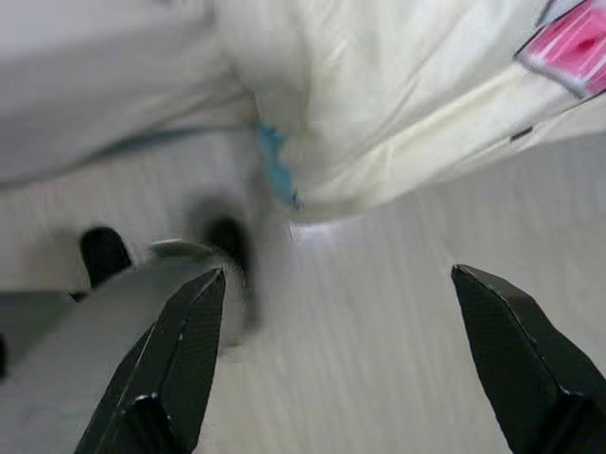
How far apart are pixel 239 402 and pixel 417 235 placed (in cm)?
42.4

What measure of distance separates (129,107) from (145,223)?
32.6cm

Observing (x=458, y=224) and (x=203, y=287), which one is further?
(x=458, y=224)

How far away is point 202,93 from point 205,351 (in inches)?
10.65

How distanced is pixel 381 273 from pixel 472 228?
169 mm

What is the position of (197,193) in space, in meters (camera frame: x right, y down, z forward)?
(-0.167, -0.045, 0.604)

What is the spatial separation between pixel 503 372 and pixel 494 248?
621mm

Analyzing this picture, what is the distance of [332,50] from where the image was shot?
0.170 meters

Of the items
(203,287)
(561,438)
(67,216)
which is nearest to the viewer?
(561,438)

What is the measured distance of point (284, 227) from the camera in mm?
626

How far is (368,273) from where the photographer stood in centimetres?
64.0

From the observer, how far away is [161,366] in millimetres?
71

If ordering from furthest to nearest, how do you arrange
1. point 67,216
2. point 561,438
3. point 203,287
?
1. point 67,216
2. point 203,287
3. point 561,438

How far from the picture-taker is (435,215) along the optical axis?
24.72 inches

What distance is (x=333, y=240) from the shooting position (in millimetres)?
632

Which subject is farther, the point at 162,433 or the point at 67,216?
the point at 67,216

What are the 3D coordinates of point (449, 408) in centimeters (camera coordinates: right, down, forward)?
(26.0, 33.2, 67.6)

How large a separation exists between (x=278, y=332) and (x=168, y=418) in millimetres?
601

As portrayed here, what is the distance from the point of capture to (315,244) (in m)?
0.629

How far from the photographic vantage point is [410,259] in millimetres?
641

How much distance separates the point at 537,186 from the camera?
25.57 inches

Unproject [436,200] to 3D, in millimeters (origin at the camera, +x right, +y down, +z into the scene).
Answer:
(220, -34, 628)
